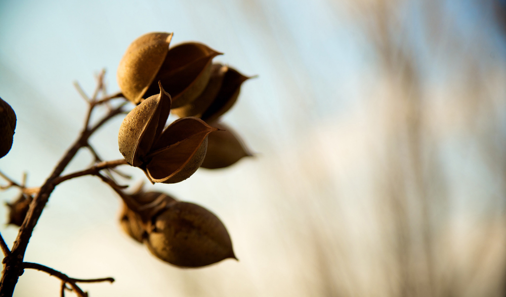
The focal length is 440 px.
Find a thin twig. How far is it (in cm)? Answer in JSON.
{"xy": [90, 170], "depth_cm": 15.8}
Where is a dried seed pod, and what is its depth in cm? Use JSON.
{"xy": [165, 69], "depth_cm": 17.3}
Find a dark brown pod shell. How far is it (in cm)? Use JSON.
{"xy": [189, 237], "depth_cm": 17.3}
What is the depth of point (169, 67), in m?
0.17
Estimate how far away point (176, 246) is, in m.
0.17
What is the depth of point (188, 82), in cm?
17.3
